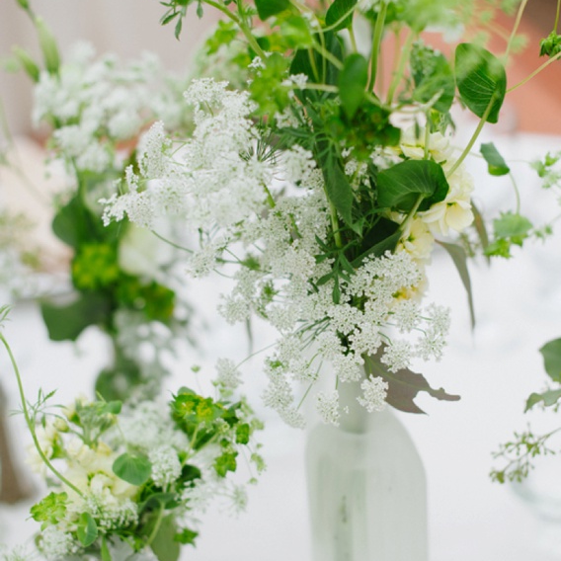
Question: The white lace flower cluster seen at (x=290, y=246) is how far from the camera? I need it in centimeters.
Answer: roughly 75.7 centimeters

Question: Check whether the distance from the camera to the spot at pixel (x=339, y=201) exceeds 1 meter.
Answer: no

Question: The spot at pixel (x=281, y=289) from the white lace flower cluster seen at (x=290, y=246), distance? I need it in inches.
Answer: roughly 1.1 inches

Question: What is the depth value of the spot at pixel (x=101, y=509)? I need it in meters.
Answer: roughly 0.796 meters

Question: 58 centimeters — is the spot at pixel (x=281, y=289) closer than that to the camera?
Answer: no

